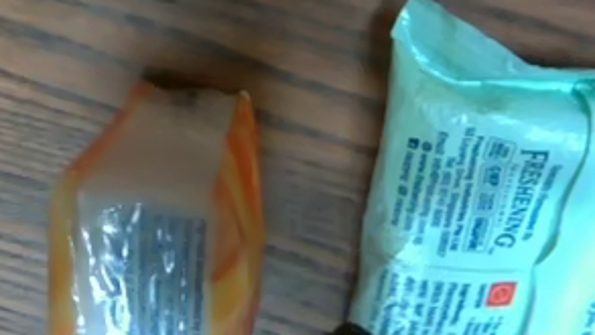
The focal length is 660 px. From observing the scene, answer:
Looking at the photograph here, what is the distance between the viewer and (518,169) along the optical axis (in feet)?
0.399

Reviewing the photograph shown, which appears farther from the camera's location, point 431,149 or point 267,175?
point 267,175

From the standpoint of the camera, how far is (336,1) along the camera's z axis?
0.131 metres

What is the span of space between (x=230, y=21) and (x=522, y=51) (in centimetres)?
5.7

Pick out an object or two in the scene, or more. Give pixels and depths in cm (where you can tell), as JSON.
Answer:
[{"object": "teal pouch", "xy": [563, 260], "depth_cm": 12.9}, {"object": "small orange packet", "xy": [157, 283]}]

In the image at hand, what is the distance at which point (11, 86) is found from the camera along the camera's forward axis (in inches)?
5.17

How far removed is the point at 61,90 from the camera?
133 mm

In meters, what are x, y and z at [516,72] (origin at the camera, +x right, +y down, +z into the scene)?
(0.035, -0.016, 0.116)

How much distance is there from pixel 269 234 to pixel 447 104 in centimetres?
5.1

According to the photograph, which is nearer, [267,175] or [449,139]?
[449,139]

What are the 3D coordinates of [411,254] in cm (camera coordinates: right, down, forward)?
(1.9, 1.5, 12.7)

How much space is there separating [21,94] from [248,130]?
0.049m

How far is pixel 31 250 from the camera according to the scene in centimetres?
14.6

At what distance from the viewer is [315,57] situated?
5.30 inches

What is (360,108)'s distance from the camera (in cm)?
13.9

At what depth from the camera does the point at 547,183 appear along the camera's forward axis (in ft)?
0.401

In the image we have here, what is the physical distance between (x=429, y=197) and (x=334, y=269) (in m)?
0.038
